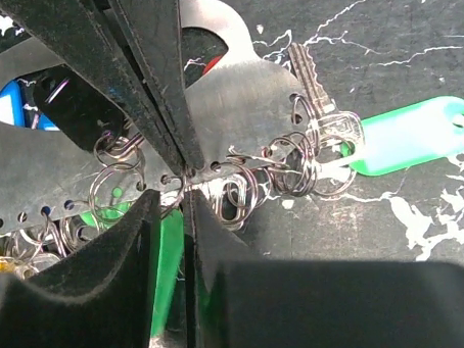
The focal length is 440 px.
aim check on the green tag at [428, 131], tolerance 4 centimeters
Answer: No.
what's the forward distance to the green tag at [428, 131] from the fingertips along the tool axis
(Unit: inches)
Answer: Around 1.1 inches forward.
